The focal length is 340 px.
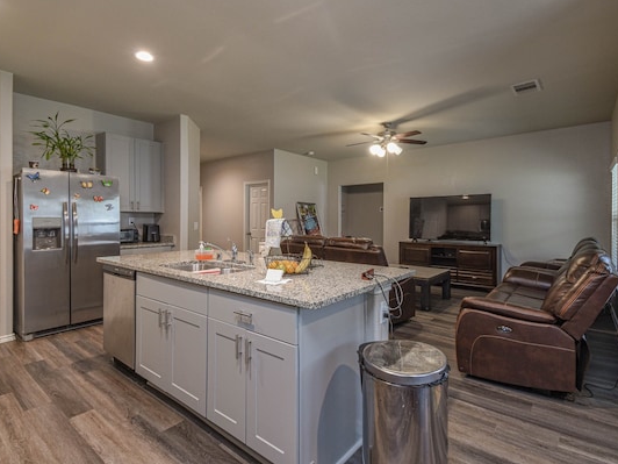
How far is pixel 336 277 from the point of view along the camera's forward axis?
82.2 inches

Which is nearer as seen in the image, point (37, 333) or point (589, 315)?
point (589, 315)

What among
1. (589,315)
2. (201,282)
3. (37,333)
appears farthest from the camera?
(37,333)

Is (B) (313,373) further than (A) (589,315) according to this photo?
No

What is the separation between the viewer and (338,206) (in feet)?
27.1

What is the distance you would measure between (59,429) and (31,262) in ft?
7.17

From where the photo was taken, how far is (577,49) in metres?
3.04

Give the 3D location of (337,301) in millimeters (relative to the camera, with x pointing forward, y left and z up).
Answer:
(1645, -134, -335)

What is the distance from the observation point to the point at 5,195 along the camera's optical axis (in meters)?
3.35

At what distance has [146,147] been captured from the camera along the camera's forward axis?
4.81 m

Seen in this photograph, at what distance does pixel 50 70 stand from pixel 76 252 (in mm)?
1905

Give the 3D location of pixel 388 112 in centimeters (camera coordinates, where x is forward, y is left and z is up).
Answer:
(468, -108, 164)

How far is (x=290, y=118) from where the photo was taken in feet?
16.1

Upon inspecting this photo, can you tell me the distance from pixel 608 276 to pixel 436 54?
2190 millimetres

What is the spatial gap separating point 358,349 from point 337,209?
21.8 ft

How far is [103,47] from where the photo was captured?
113 inches

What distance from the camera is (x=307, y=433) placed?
1.57m

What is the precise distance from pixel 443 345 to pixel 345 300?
2080 mm

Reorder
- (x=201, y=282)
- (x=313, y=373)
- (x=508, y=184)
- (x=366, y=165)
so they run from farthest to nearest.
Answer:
(x=366, y=165)
(x=508, y=184)
(x=201, y=282)
(x=313, y=373)

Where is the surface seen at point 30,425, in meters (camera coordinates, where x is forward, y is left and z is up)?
(2.02, 1.69, -1.17)

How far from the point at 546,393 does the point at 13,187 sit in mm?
5154

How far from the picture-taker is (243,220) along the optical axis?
7400 mm
